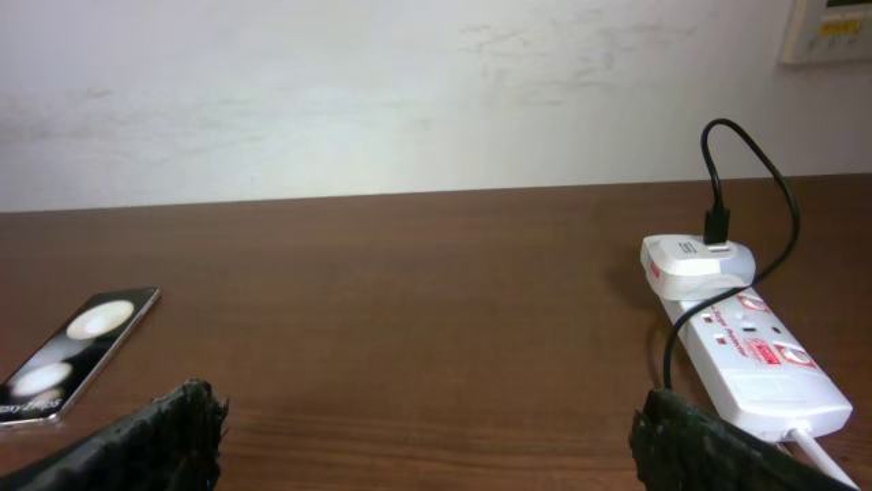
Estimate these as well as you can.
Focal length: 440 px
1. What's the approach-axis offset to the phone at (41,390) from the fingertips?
Still 19.1 centimetres.
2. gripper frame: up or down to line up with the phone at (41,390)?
Shift down.
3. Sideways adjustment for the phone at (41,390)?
It's 30.7 centimetres left.
